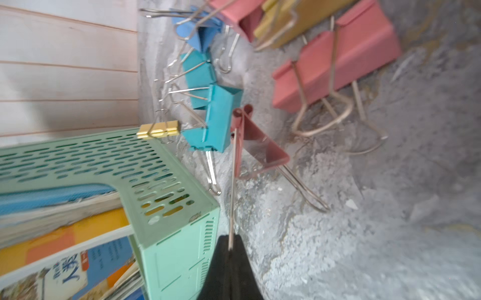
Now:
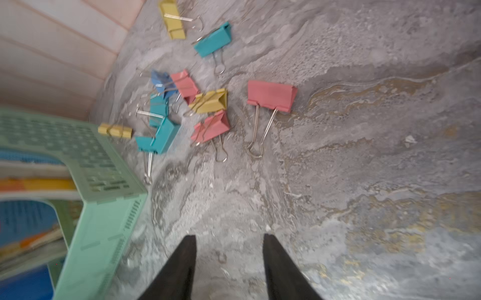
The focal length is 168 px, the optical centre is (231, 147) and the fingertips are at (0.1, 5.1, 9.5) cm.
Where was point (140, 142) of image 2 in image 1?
[190, 138]
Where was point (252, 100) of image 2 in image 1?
out of view
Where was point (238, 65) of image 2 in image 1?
out of view
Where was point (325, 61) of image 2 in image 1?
out of view
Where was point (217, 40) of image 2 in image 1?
out of view
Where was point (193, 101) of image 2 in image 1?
[259, 22]
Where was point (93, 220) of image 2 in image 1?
[161, 260]
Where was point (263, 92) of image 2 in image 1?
out of view
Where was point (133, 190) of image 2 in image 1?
[200, 207]
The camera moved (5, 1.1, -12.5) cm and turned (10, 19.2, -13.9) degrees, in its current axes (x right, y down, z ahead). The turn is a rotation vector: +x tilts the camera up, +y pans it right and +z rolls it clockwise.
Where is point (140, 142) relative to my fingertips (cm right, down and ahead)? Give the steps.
Match in image 1: (190, 138)
Lens distortion: small
Corrected for the turn = (190, 138) rotated by (-10, -19.2, 13.9) degrees = (123, 150)
Shift in x = 123 - 140 = -17 px
Pixels from centre = 123 - 231 = -108 px
Depth = (focal length * move right - pixels from centre * move ahead) / shift = (168 * 5 - (-108) * (-12.5)) / (-17) = (840 - 1350) / (-17) = -510 / (-17) = 30.0 cm
Right of the camera ~ -16.1 cm
Down from the camera ~ -0.9 cm
Offset = (right, down, depth) - fingertips = (-16.1, -0.9, 30.0) - (0.1, 5.1, 9.5) = (-16.2, -6.0, 20.5) cm
Between the fingers? no
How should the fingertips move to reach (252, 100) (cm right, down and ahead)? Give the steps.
Match in image 1: out of view, so can't triangulate
Depth by eye ~ 19.9 cm
Right of the camera ~ 2.6 cm
Down from the camera ~ -5.2 cm
Offset = (right, down, depth) - fingertips = (2.6, -5.2, 19.9) - (0.1, 5.1, 9.5) = (2.5, -10.3, 10.4) cm
Between the fingers? no
